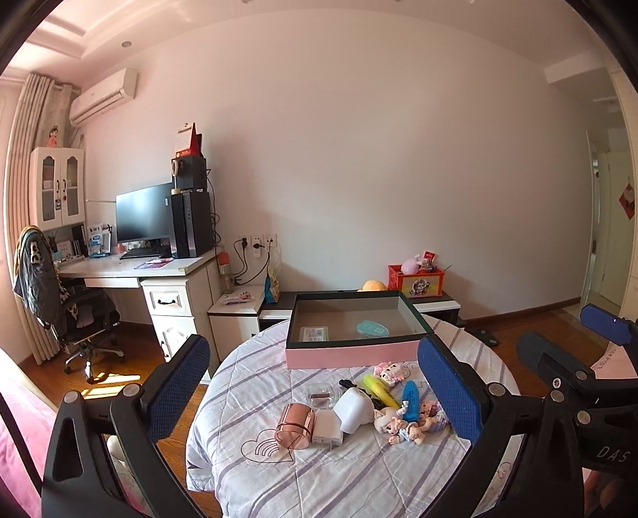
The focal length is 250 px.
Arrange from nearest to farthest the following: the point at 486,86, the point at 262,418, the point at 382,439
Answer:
the point at 382,439
the point at 262,418
the point at 486,86

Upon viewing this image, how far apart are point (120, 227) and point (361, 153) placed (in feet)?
5.658

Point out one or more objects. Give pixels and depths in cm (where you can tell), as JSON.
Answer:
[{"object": "round table", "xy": [317, 484]}, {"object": "office chair", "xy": [73, 313]}, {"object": "teal oval case", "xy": [372, 328], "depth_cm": 48.3}, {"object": "monitor", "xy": [144, 218], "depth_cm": 135.7}, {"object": "green label", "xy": [314, 334], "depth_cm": 48.2}, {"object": "rose-gold cylinder", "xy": [295, 425], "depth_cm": 25.6}]

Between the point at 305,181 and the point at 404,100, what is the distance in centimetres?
90.2

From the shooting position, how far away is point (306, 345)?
1.370 ft

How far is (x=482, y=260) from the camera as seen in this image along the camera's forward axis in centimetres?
162.6

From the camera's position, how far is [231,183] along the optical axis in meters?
1.486

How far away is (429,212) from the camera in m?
1.548

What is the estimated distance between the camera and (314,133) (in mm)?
1436

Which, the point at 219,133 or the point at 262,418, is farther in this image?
the point at 219,133

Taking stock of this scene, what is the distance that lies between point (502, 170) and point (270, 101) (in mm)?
1774

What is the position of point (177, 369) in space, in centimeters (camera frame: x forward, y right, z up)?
(7.5, -5.2, -4.1)

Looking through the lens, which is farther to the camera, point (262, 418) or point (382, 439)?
point (262, 418)

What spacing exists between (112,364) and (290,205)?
174.2 centimetres

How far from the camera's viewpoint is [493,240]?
1593 mm

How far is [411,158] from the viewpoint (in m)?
1.475

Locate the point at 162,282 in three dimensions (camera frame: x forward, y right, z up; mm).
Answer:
(1062, -773, -115)

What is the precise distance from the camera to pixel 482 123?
1.407m
